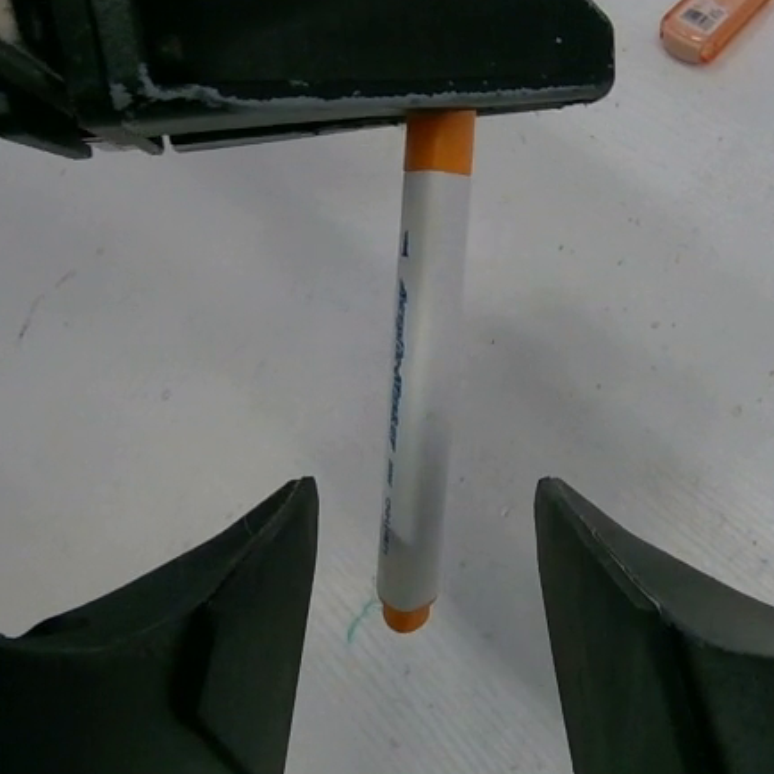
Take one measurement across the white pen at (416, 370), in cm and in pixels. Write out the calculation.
Real size ≈ 1.2 cm
Edges: (393, 369), (459, 373)
Apparent size = √((459 − 393)² + (373 − 369)²) = 66 px
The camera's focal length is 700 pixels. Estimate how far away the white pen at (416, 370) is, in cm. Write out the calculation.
Distance from the camera = focal length × real size ÷ apparent size = 700 × 1.2 ÷ 66 = 12.7 cm
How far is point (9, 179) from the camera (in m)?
0.381
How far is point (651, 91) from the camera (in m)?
0.290
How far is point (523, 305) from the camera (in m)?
0.276
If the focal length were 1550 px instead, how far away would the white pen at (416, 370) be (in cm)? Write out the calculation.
Distance from the camera = focal length × real size ÷ apparent size = 1550 × 1.2 ÷ 66 = 28.2 cm
